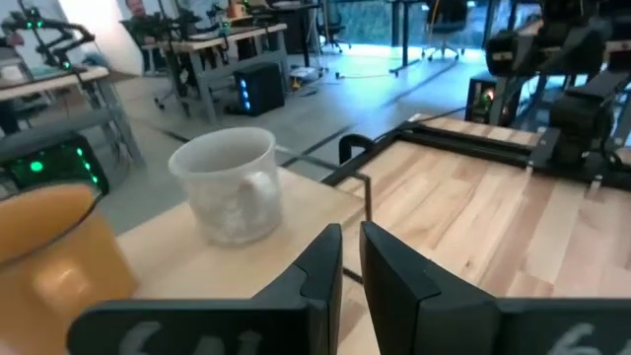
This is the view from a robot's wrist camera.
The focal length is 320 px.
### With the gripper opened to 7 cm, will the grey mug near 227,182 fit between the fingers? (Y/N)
N

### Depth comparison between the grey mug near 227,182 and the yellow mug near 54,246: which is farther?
The more distant is the grey mug.

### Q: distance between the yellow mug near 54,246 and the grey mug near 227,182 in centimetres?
Best guess: 13.1 cm.

